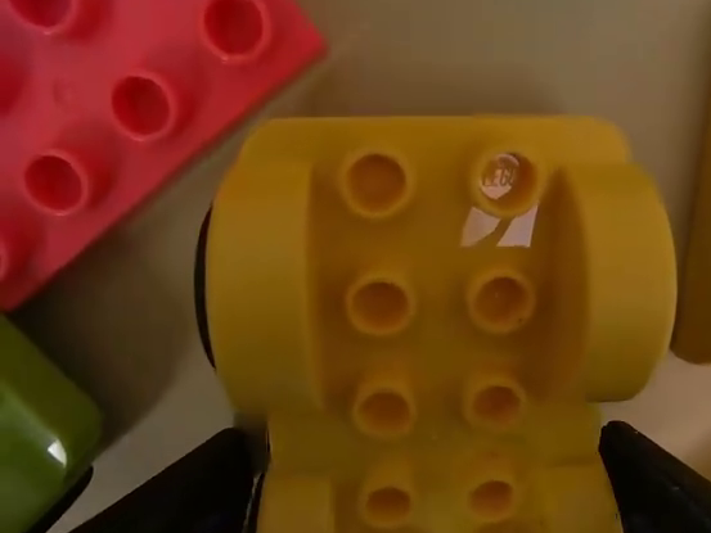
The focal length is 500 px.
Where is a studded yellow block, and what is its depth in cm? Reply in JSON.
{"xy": [437, 293], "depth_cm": 6.4}
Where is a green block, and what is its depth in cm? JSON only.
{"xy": [32, 433], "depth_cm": 7.0}
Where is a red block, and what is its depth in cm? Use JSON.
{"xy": [161, 81], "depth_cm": 6.4}
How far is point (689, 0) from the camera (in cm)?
8.1
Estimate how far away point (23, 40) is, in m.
0.064
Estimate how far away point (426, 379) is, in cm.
6.7
